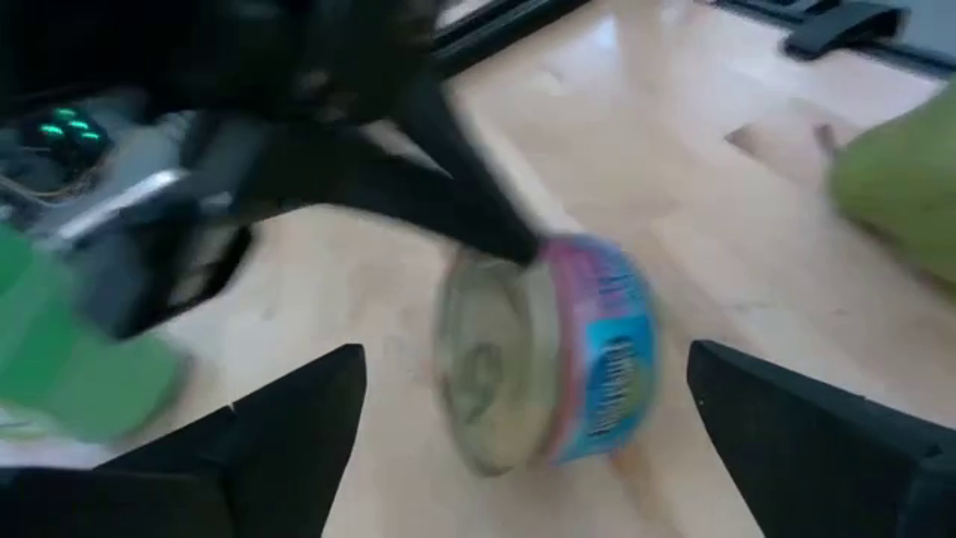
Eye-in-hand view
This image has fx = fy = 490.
By how much, and which way, is the small can off to the side of the gripper? Roughly is fine.
=> Right by 9mm.
How much further along its pointing direction must the tool tip go to reach the level of the small can? Roughly is fine.
=> 17mm.
